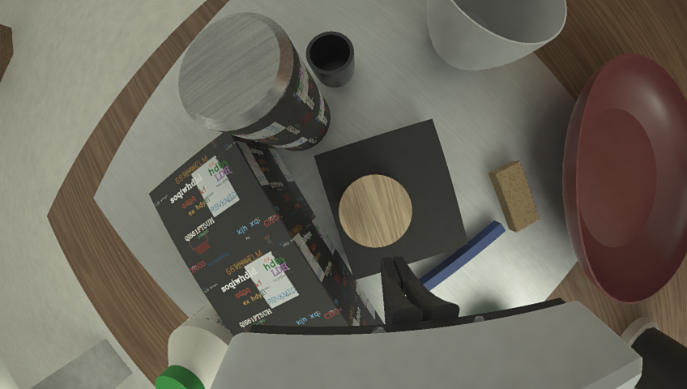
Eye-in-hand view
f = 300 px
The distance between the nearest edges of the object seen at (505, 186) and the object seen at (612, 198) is 0.023 meters.
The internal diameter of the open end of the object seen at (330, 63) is 0.029 meters.
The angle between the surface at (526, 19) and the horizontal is 82 degrees.
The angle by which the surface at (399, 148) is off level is 0 degrees.
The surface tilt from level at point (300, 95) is 90 degrees.
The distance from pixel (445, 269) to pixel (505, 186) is 0.082 meters.
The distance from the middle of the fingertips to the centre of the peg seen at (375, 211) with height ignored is 0.027 meters.
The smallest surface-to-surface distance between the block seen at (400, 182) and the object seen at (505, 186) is 0.040 meters.
